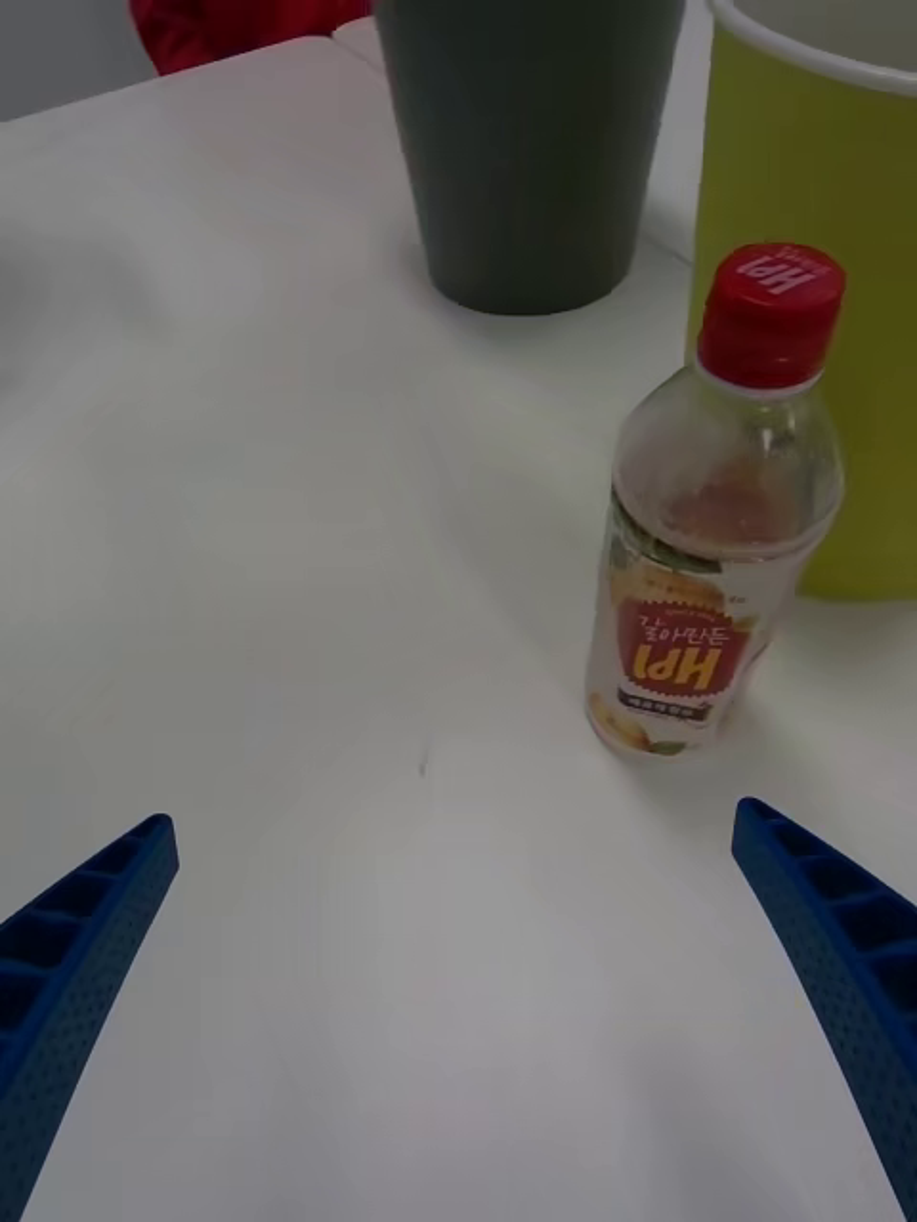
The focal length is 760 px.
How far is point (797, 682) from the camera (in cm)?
34.6
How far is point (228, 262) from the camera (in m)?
0.60
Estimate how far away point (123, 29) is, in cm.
149.9
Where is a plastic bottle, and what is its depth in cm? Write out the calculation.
Pixel: (717, 499)
Edge pixels: (613, 485), (833, 514)
Span in pixels = √((833 − 613)² + (514 − 485)²) = 222 px
Actual span ≈ 6.2 cm
Depth = focal length × actual span ÷ span in pixels = 760 × 6.2 ÷ 222 = 21.2 cm
